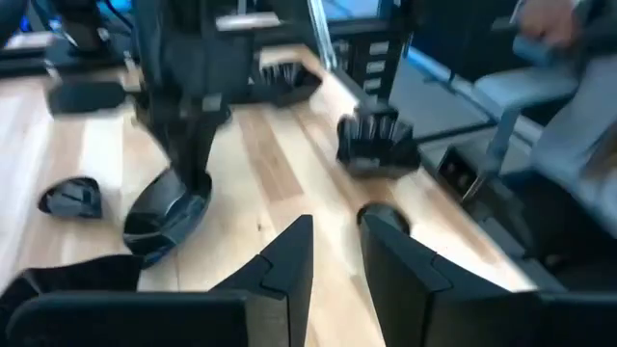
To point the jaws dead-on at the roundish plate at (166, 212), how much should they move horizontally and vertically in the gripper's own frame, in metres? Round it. left 0.13m, then down 0.06m
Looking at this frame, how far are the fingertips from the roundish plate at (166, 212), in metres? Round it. 0.21m
